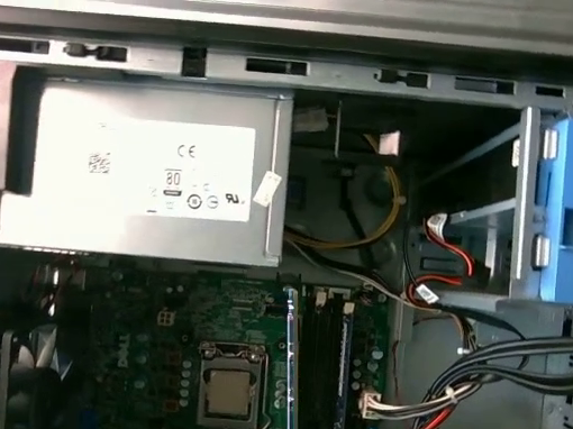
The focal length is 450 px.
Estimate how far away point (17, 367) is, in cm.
21.9
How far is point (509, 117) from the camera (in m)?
0.211
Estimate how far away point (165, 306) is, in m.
0.342
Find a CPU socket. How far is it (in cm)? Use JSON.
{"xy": [230, 365], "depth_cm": 33.8}
